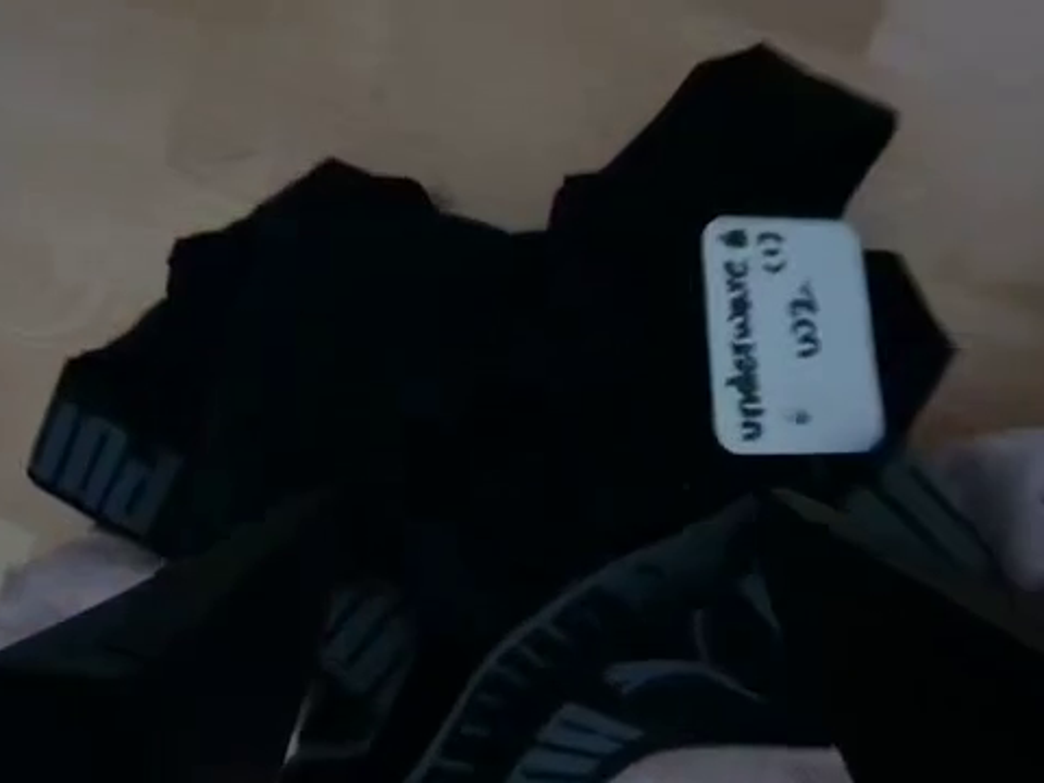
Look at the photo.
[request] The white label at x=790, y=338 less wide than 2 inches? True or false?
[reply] true
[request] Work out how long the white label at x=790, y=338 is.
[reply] ~4.9 centimetres
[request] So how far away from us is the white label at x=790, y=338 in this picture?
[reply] ~14.2 centimetres
